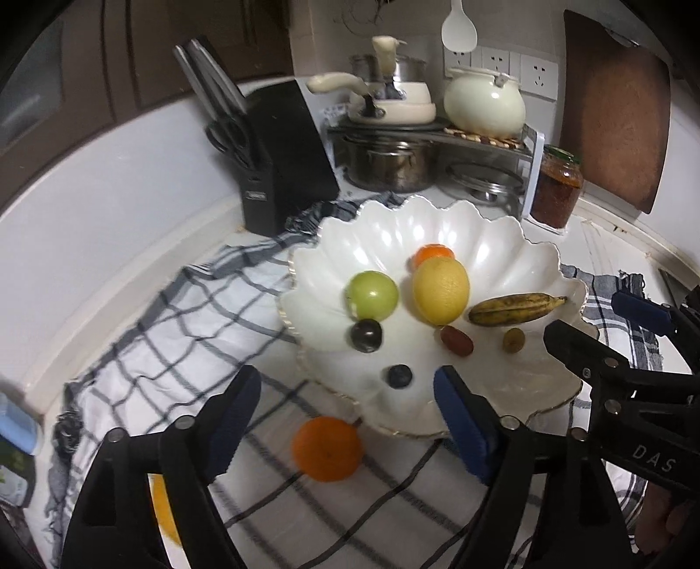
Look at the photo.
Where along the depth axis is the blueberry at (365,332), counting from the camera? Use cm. It's 21.8 cm away.
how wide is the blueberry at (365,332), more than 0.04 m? no
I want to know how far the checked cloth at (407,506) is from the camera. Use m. Roughly 0.144 m.
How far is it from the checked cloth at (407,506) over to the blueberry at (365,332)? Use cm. Approximately 14.2 cm.
